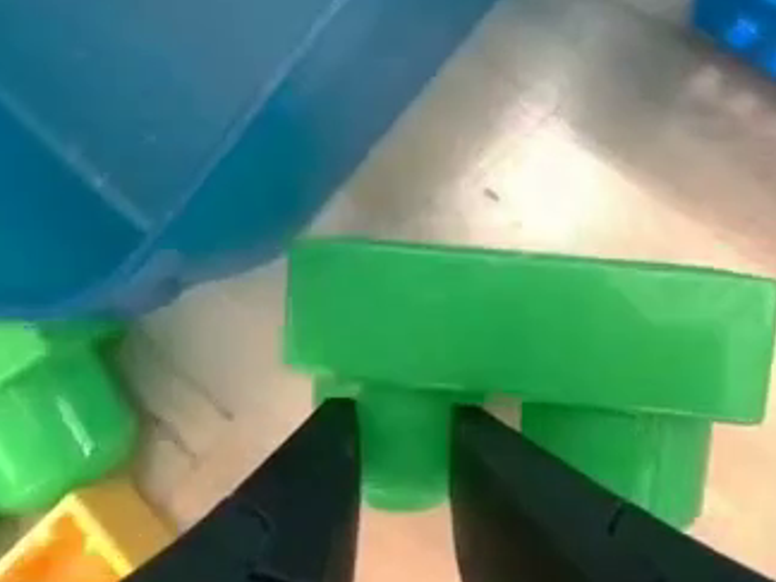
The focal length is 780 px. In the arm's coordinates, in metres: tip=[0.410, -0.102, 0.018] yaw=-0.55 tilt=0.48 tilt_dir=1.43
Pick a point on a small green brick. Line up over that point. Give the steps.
Small green brick: at (535, 331)
Going straight down, the gripper lands at: (407, 434)
Offset right in the picture ≈ 0.017 m
Offset up in the picture ≈ 0.014 m
Picture right, in the arm's axes = (cos(yaw), sin(yaw)) = (cos(-0.55), sin(-0.55)) = (0.853, -0.523)
Picture up, in the arm's axes = (-sin(yaw), cos(yaw)) = (0.523, 0.853)
Move = offset right * picture right + offset up * picture up = 0.017 * (0.853, -0.523) + 0.014 * (0.523, 0.853) = (0.022, 0.003) m
New position = tip + move = (0.410, -0.102) + (0.022, 0.003) = (0.432, -0.099) m
Length of the move = sqrt(0.022^2 + 0.003^2) = 0.022 m
Lined up to begin with (within 0.02 m)? 0.022 >= 0.02, so no
